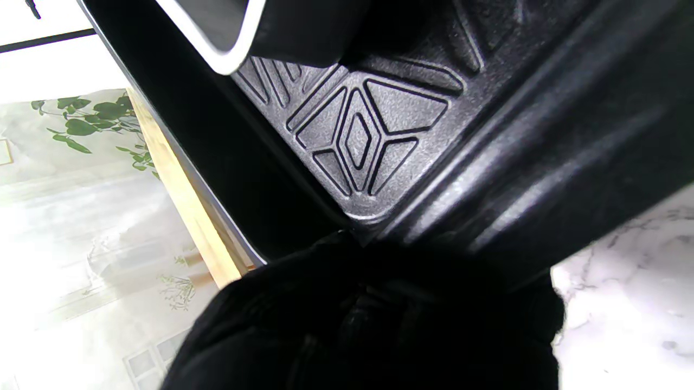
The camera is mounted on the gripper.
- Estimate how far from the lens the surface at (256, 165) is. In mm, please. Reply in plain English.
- From where the picture was taken, the surface at (256, 165) is about 200 millimetres away.
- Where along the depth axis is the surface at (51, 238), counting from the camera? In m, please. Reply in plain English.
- The surface at (51, 238) appears at a camera distance of 0.616 metres.
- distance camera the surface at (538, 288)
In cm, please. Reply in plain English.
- The camera sees the surface at (538, 288) at a depth of 10.0 centimetres.
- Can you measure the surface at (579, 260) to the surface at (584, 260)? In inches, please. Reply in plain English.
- The estimated distance from the surface at (584, 260) to the surface at (579, 260) is 0.1 inches.
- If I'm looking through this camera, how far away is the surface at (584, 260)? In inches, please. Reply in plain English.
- The surface at (584, 260) lies at roughly 7.8 inches from the camera.
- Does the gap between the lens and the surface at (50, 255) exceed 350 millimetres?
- yes
